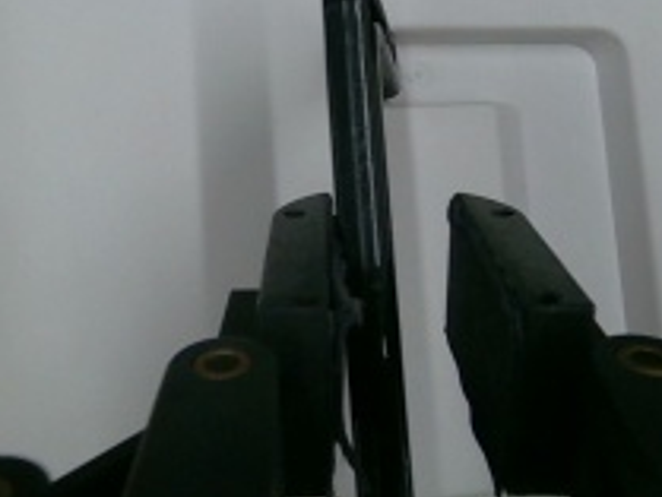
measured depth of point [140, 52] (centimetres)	15.9
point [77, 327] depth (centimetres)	15.0
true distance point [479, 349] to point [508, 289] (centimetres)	1.1
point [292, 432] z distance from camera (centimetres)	7.8
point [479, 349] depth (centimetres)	8.6
